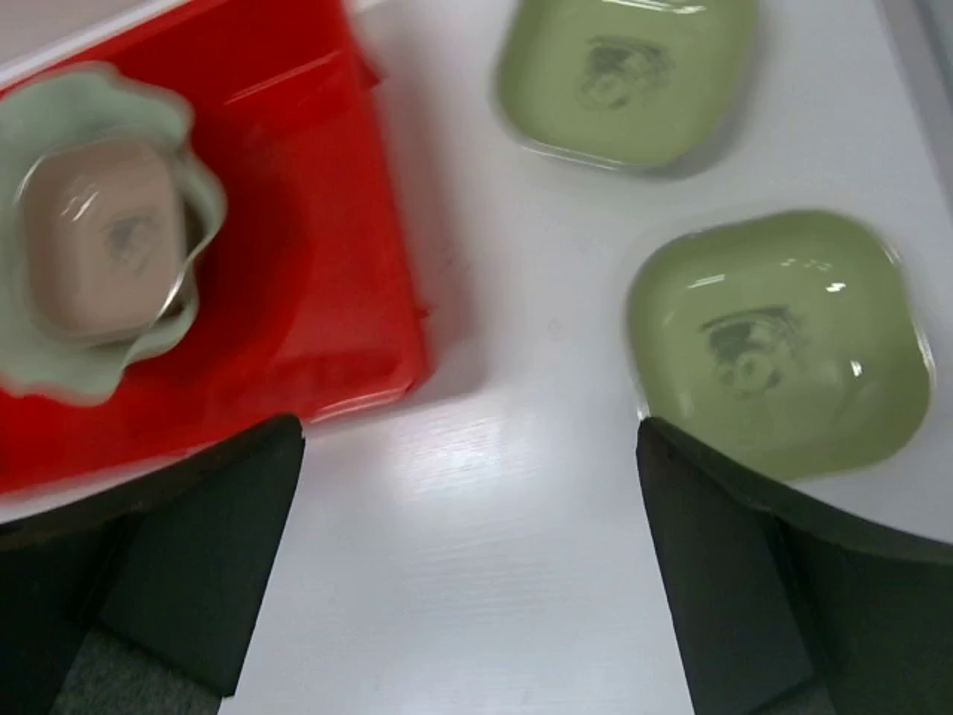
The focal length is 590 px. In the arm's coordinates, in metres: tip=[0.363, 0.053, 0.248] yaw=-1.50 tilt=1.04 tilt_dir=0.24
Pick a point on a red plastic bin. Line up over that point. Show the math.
Red plastic bin: at (306, 331)
Spot straight below the gripper: (578, 435)
Error right in the picture ≈ -0.190 m
Error up in the picture ≈ 0.072 m
Picture right, in the arm's axes = (cos(yaw), sin(yaw)) = (cos(-1.50), sin(-1.50)) = (0.071, -0.997)
Picture up, in the arm's axes = (-sin(yaw), cos(yaw)) = (0.997, 0.071)
Move = error right × picture right + error up × picture up = -0.190 × (0.071, -0.997) + 0.072 × (0.997, 0.071) = (0.058, 0.195) m
Target = tip + move = (0.363, 0.053) + (0.058, 0.195) = (0.421, 0.248) m
Length of the move = √(0.058² + 0.195²) = 0.203 m
Lined up before moving (within 0.02 m)? 0.203 ≥ 0.02, so no
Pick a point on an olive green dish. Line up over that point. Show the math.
Olive green dish: at (779, 349)
Spot straight below the gripper: (578, 435)
Error right in the picture ≈ 0.118 m
Error up in the picture ≈ 0.050 m
Picture right, in the arm's axes = (cos(yaw), sin(yaw)) = (cos(-1.50), sin(-1.50)) = (0.071, -0.997)
Picture up, in the arm's axes = (-sin(yaw), cos(yaw)) = (0.997, 0.071)
Move = error right × picture right + error up × picture up = 0.118 × (0.071, -0.997) + 0.050 × (0.997, 0.071) = (0.058, -0.114) m
Target = tip + move = (0.363, 0.053) + (0.058, -0.114) = (0.421, -0.061) m
Length of the move = √(0.058² + (-0.114)²) = 0.128 m
Lined up before moving (within 0.02 m)? 0.128 ≥ 0.02, so no
